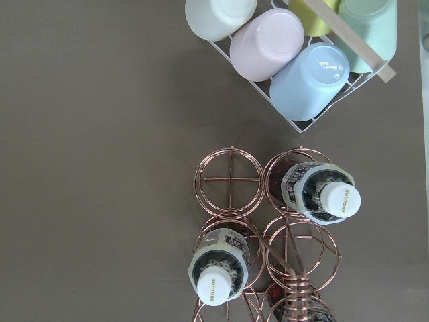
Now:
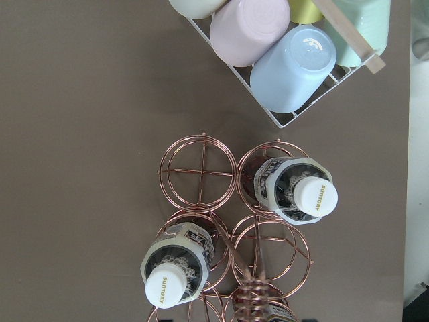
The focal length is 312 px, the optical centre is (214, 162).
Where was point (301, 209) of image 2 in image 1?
[328, 211]
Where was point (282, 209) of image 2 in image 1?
[310, 212]
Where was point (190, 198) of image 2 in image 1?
[221, 205]
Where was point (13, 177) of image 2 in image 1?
[59, 196]
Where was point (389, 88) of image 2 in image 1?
[402, 86]
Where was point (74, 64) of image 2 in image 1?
[106, 90]
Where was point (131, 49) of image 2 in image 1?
[156, 71]
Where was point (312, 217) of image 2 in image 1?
[338, 218]
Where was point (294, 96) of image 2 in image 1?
[313, 106]
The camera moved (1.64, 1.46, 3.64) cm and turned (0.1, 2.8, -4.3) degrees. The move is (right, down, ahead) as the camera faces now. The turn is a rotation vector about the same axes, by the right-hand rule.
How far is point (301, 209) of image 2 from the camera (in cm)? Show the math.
Match in image 1: (328, 211)
Lens distortion: small
Corrected for the turn = (328, 211) rotated by (-0.1, -2.8, 4.3) degrees = (307, 218)
Disparity in y = 218 - 209 = 9 px, too small to triangulate
Depth ≈ 25.8 cm
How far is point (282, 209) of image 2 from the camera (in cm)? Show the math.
Match in image 1: (310, 212)
Lens distortion: small
Corrected for the turn = (310, 212) rotated by (-0.1, -2.8, 4.3) degrees = (290, 218)
Disparity in y = 218 - 209 = 9 px, too small to triangulate
Depth ≈ 29.3 cm
